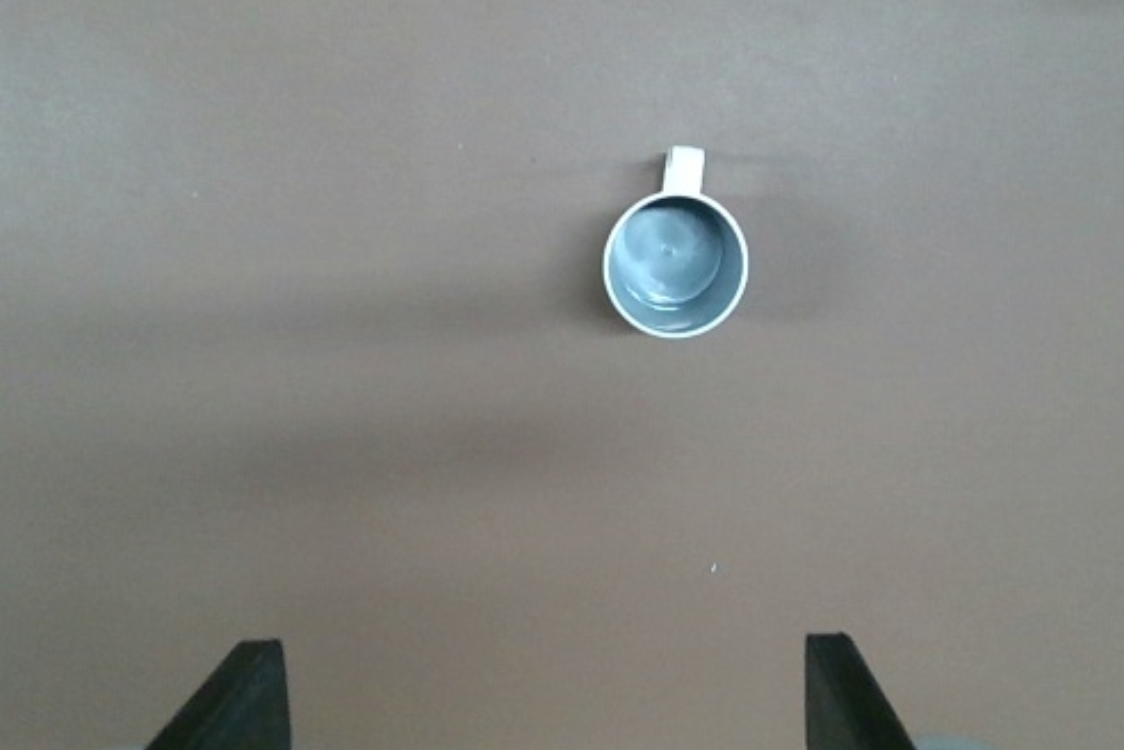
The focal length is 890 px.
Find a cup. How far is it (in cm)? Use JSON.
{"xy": [675, 258], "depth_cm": 58.5}
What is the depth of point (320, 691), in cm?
66.7
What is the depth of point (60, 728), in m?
0.68
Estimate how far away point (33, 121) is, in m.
0.59
